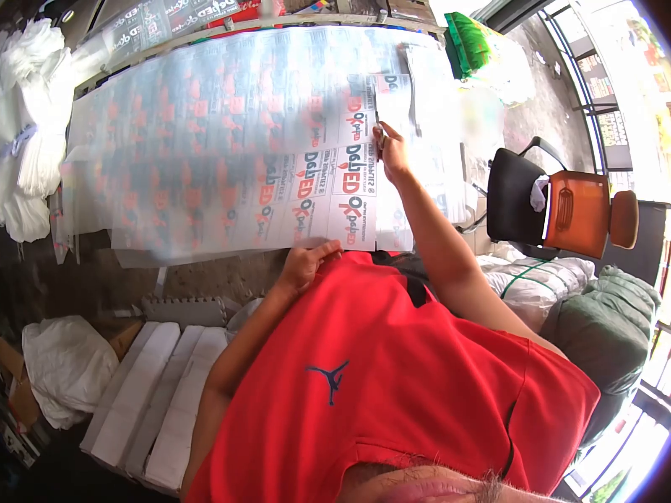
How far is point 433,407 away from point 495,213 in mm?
1310

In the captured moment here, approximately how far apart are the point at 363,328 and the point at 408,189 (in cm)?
28.8

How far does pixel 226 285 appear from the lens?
54.54 inches

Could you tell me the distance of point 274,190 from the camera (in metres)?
0.555

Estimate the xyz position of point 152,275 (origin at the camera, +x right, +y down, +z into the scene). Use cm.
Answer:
(-110.2, 15.4, 128.8)

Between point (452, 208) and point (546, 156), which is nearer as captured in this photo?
point (452, 208)

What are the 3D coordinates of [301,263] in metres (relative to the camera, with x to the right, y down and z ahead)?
(-0.058, 0.020, 0.438)

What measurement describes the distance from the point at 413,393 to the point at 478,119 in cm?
162.9

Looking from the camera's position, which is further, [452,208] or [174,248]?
[452,208]

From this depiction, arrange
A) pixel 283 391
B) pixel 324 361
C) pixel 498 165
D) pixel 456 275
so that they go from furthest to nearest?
pixel 498 165, pixel 456 275, pixel 324 361, pixel 283 391

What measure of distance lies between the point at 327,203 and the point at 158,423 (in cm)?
107.7

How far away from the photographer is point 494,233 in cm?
123.0

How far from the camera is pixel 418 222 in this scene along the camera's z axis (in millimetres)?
450

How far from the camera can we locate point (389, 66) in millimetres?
572

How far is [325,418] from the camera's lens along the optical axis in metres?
0.190

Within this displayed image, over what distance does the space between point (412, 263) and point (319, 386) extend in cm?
39.2

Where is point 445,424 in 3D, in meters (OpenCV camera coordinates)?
(0.085, 0.129, 0.149)

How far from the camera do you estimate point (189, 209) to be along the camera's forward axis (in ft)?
1.843

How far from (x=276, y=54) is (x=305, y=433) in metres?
0.770

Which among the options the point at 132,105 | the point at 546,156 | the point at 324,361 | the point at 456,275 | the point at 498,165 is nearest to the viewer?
the point at 324,361

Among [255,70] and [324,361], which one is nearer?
[324,361]

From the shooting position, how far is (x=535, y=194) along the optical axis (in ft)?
3.646

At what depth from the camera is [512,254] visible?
1445mm
